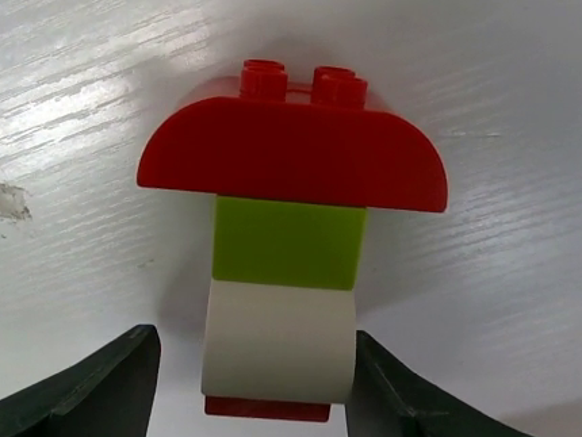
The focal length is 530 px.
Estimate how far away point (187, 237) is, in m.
0.145
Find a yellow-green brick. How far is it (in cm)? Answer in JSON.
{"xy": [270, 242], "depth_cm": 11.1}
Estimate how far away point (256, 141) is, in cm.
10.2
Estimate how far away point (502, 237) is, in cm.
14.5
